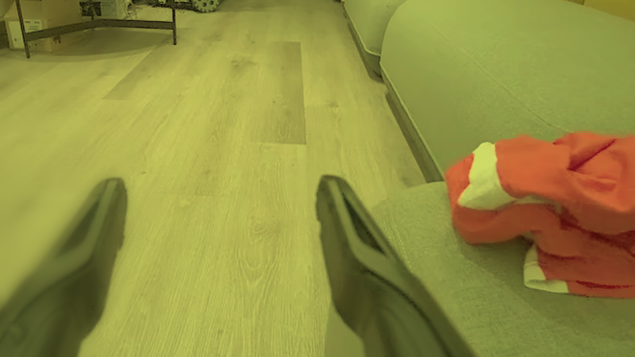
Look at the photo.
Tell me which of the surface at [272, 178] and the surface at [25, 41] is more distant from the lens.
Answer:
the surface at [25, 41]
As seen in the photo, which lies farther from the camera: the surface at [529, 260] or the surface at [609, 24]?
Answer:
the surface at [609, 24]
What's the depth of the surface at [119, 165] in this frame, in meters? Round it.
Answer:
around 1.2 m
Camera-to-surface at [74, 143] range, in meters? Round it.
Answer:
around 1.3 m
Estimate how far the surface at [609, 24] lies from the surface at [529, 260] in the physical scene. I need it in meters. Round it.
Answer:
around 1.0 m
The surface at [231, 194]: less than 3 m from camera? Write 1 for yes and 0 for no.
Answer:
1
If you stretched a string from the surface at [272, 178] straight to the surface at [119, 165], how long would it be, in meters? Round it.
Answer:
around 0.4 m
